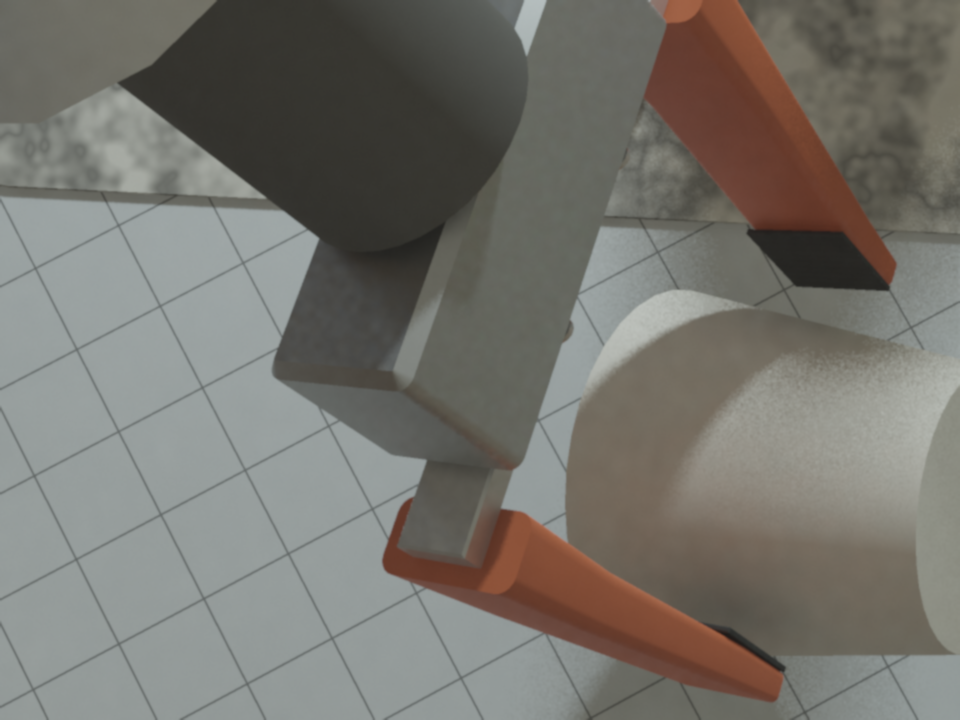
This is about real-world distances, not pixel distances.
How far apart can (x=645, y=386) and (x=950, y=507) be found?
0.229 ft

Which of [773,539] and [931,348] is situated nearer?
[773,539]

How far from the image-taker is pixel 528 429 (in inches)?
12.12

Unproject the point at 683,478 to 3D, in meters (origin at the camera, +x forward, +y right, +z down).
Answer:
(0.396, 0.044, 0.025)

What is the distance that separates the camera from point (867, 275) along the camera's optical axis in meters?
0.41

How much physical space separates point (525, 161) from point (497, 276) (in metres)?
0.02

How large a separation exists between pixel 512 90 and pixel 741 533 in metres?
0.14

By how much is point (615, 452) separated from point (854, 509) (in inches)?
2.16

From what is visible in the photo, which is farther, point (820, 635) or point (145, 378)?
point (145, 378)

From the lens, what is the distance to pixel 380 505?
1.637 ft

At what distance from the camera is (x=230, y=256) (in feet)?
1.67

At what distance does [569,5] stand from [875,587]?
0.471ft

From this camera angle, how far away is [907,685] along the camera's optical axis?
49.3cm

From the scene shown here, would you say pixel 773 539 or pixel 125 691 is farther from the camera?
pixel 125 691

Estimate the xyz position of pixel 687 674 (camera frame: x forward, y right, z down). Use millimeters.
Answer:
(369, 41, 63)

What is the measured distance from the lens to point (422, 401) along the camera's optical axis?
0.944 feet

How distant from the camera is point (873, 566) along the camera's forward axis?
0.38m

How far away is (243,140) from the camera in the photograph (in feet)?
0.88

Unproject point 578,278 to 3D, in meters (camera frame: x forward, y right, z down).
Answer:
(0.316, 0.017, -0.014)

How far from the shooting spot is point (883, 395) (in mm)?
386

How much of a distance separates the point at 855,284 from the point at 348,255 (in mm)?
158
